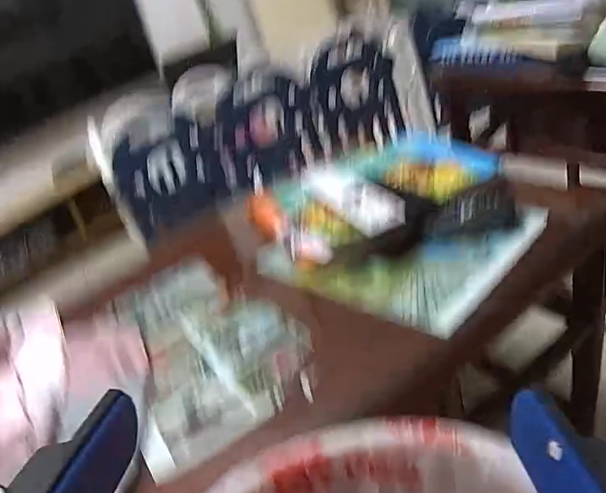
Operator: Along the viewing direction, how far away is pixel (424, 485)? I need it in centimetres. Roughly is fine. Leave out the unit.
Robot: 31
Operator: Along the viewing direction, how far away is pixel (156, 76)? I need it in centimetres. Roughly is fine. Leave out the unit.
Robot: 266
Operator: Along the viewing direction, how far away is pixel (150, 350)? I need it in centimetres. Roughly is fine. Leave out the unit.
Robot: 51
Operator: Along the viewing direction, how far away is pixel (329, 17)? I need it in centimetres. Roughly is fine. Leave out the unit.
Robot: 258
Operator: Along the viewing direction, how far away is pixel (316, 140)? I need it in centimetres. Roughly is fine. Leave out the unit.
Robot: 181
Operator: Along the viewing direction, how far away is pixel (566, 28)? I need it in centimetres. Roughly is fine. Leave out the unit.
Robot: 67
